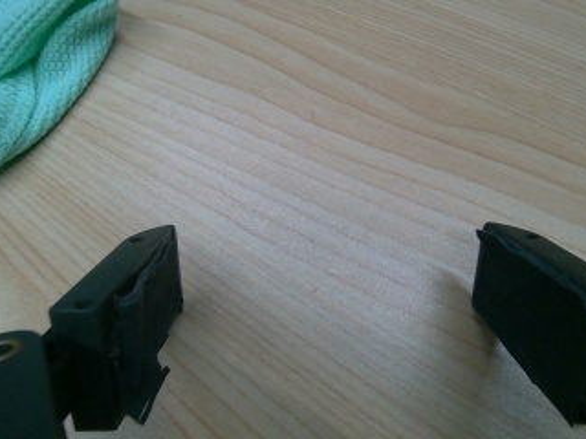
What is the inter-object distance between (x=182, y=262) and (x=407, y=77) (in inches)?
4.03

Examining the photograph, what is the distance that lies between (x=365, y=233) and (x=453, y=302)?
30mm

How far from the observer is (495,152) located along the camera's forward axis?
0.419 ft

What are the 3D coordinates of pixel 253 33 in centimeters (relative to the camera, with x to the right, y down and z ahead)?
(-1.5, -7.3, 15.6)

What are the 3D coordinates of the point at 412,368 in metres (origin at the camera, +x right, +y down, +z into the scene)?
(0.029, 0.036, 0.096)

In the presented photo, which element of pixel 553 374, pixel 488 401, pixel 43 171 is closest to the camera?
pixel 553 374

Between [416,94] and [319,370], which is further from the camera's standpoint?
[416,94]

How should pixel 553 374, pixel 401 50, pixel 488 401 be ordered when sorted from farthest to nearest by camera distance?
pixel 401 50, pixel 488 401, pixel 553 374

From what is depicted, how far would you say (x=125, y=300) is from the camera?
0.064 m

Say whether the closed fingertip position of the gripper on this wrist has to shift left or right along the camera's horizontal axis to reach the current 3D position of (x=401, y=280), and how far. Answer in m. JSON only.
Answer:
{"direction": "right", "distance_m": 0.020}

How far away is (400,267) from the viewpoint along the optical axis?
0.108 m

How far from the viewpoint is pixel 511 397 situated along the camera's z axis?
0.093 meters

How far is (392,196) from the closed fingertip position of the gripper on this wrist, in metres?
0.027

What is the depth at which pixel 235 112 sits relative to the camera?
13.6 centimetres

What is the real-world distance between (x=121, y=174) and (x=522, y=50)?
6.06 inches

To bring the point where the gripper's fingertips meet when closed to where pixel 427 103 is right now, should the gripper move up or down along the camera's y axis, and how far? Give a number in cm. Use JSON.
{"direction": "up", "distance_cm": 4.9}

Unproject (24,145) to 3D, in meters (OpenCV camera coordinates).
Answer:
(-0.084, -0.023, 0.124)

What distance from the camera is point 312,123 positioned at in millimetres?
134

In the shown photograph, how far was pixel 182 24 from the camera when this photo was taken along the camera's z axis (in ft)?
0.522

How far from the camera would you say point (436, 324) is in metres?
0.101

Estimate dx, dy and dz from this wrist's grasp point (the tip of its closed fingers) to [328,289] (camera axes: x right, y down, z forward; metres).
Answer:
(0.000, 0.010, -0.007)

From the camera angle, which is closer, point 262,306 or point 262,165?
point 262,306

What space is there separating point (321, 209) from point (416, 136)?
0.141ft

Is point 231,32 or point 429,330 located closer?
point 429,330

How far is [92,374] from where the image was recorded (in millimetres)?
61

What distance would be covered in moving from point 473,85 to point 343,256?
85 mm

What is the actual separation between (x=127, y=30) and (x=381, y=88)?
0.103m
